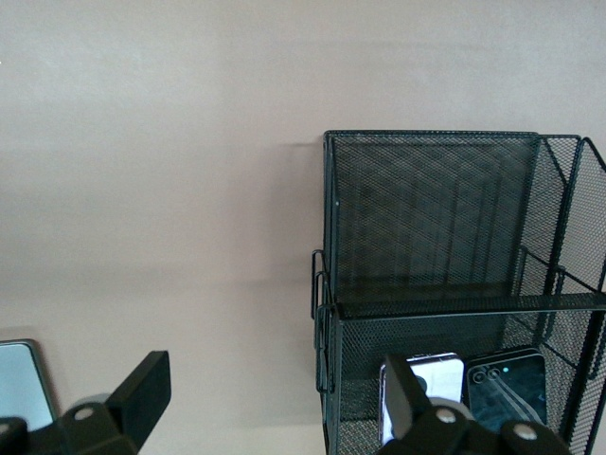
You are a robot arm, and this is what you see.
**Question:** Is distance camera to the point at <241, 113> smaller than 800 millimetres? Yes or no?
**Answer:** Yes

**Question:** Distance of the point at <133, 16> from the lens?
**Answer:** About 350 millimetres.

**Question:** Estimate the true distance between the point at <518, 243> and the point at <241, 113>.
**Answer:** It's about 357 millimetres.

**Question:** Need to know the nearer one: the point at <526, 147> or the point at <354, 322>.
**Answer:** Going with the point at <354, 322>.

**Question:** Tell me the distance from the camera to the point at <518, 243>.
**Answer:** It's 440 millimetres away.

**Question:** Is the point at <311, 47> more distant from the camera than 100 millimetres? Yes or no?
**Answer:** Yes

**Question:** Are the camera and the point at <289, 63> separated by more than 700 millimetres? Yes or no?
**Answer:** No

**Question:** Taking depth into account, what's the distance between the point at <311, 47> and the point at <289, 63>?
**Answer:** Best guess: 26 millimetres.

